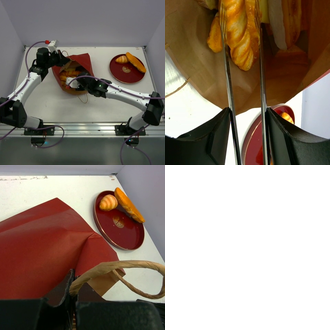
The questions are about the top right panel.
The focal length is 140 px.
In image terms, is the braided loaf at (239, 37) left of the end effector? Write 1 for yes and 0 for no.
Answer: 1
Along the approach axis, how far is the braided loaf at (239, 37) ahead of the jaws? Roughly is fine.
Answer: Approximately 14 cm.
